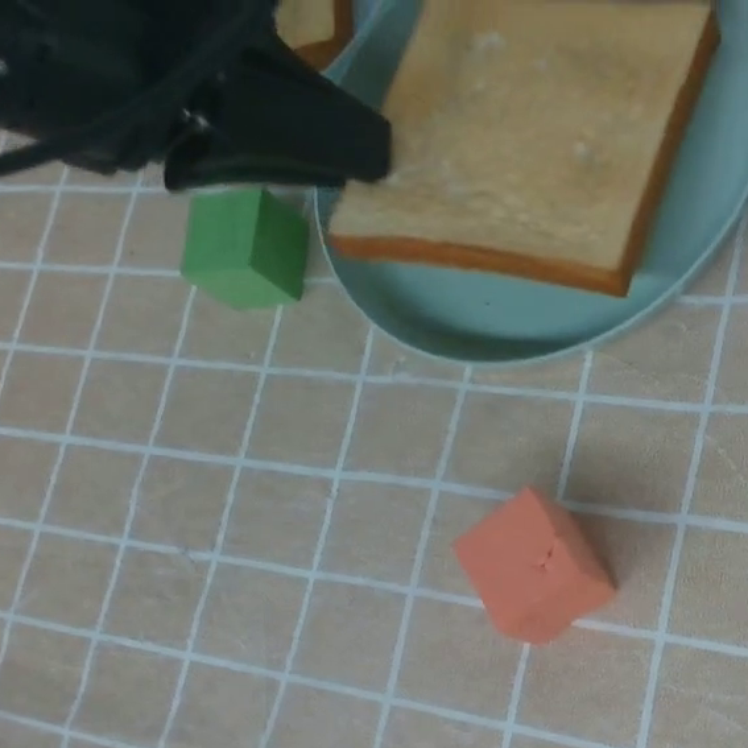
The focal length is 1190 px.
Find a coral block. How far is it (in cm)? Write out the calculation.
Location: (534, 565)
Edge pixels: (493, 510), (571, 625)
Apparent span = sqrt((571 - 493)^2 + (625 - 510)^2) = 139 px
True span ≈ 4.7 cm
Distance from the camera = focal length * true span / apparent span = 1190 * 4.7 / 139 = 40.2 cm
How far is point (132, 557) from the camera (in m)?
0.50
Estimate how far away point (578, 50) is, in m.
0.44
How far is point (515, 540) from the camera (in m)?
0.39
